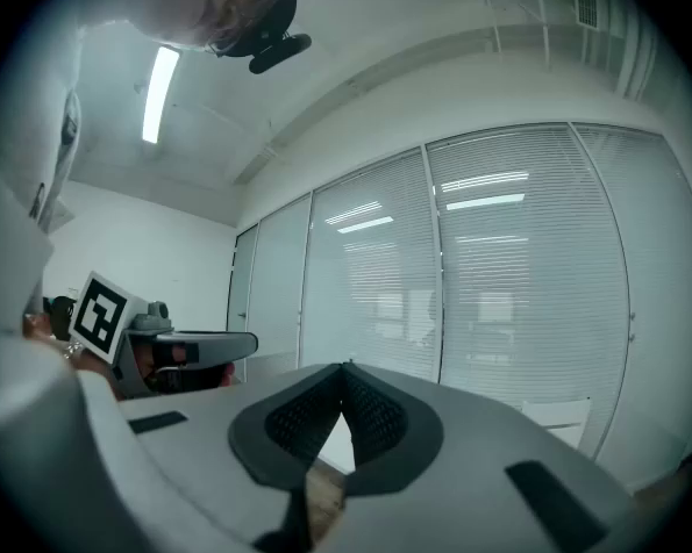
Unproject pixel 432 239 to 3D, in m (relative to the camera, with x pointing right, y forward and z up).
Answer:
(0.504, 0.960, 0.217)

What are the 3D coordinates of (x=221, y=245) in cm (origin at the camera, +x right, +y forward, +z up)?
(-216.0, 267.4, 54.3)

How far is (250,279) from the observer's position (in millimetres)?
2203

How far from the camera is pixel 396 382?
7.6 centimetres

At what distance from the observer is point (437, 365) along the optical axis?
79.3 cm

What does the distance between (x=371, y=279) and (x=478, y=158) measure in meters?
1.075

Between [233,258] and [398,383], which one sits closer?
[398,383]

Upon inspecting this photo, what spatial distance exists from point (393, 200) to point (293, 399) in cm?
129.4

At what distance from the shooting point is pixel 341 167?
1521 mm

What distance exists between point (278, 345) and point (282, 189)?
1903 millimetres

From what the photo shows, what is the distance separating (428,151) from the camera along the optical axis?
1.050 meters

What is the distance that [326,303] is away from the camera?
134.0 cm

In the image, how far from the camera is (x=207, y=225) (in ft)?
8.329

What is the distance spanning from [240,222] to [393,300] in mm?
3128

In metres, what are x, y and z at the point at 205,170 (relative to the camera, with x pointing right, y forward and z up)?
(-2.634, 2.492, 2.006)

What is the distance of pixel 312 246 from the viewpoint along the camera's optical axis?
1.562 m

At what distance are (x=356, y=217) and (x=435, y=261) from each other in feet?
2.266

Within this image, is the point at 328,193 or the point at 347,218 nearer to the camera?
the point at 347,218

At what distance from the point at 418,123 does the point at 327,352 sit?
1.983 meters

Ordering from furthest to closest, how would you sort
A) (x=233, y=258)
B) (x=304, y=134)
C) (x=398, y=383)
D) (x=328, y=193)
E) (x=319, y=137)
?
(x=233, y=258), (x=304, y=134), (x=319, y=137), (x=328, y=193), (x=398, y=383)

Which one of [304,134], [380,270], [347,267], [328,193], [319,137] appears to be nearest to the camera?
[380,270]

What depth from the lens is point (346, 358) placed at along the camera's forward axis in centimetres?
114.5

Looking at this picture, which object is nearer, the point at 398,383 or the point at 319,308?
the point at 398,383
